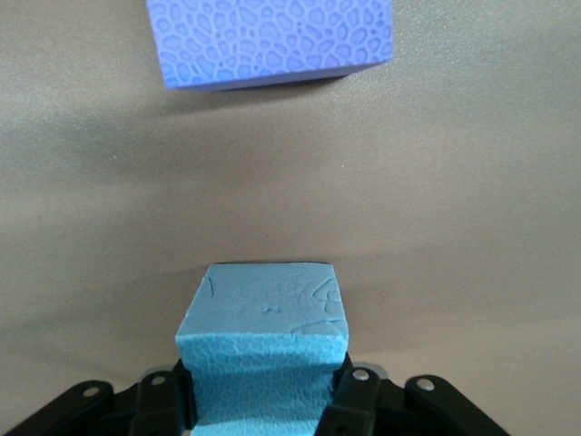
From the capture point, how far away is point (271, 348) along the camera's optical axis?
4.56 inches

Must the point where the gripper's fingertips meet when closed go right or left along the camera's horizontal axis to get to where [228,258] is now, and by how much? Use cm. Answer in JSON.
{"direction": "left", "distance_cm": 2.0}

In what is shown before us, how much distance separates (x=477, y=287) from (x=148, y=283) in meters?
0.16

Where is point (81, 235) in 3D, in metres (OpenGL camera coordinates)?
(-0.097, -0.007, -0.159)

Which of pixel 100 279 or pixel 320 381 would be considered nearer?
pixel 320 381

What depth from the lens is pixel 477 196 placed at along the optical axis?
0.525 ft

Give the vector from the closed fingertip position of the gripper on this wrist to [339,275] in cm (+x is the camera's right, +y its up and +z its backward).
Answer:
(3.4, 3.2, -0.7)

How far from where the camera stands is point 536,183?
0.16 metres

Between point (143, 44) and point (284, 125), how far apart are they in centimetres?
6.2

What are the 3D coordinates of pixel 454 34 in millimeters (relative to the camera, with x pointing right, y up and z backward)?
(63, 73, -137)

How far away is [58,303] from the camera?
0.17m

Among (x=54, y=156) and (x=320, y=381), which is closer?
(x=320, y=381)

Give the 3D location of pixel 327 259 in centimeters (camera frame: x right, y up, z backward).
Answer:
(1.6, -1.9, -16.8)

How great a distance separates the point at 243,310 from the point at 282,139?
0.233ft

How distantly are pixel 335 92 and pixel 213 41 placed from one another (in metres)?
0.07

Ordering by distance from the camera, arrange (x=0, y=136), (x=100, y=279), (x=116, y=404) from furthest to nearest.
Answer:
(x=100, y=279) > (x=0, y=136) > (x=116, y=404)

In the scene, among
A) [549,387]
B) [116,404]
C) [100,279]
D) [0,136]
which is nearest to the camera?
[116,404]

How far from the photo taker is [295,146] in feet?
0.49

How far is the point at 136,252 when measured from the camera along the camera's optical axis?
163 mm

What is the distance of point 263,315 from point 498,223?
0.392 feet

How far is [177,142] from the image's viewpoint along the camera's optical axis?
14.7 centimetres

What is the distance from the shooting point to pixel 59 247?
0.16 meters

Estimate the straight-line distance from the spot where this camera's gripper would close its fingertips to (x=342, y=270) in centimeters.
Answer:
5.0

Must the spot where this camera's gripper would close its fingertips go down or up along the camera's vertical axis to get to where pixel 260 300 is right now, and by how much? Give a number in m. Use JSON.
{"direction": "up", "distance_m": 0.029}

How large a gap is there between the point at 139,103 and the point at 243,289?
0.09 m

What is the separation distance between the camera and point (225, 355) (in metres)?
0.12

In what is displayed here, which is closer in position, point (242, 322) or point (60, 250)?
point (242, 322)
